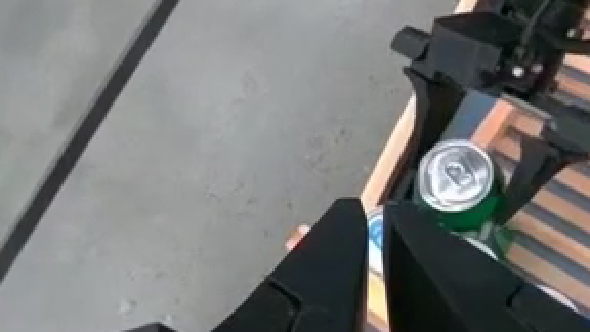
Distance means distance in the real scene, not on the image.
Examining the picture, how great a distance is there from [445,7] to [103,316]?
1.226 meters

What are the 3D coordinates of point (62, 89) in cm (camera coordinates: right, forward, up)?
(-78.6, 224.4, 26.3)

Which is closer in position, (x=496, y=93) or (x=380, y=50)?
(x=496, y=93)

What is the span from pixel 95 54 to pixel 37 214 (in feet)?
1.930

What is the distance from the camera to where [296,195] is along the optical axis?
5.558 ft

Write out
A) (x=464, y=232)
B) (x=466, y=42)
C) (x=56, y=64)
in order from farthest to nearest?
1. (x=56, y=64)
2. (x=464, y=232)
3. (x=466, y=42)

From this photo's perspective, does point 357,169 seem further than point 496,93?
Yes

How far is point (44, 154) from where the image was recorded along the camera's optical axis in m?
2.128

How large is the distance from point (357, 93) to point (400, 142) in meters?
1.145

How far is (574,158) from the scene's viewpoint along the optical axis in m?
0.434

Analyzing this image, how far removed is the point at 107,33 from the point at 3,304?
94.4 centimetres

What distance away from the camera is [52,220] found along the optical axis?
6.520ft

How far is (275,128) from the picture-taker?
182.7cm

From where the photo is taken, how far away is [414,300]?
84 millimetres

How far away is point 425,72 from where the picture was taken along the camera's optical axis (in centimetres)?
51.2

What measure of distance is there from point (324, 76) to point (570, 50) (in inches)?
56.14

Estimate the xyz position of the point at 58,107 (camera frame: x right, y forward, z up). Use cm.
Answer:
(-78.6, 220.8, 19.7)

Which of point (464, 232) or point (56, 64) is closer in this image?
point (464, 232)

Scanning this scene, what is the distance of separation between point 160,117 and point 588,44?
169.5 centimetres

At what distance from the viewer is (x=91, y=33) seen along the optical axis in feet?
7.623

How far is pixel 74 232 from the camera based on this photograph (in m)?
1.930

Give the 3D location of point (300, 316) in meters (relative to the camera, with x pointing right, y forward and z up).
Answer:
(0.001, 0.068, -0.015)

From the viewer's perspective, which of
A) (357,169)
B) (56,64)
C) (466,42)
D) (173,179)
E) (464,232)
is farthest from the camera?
(56,64)
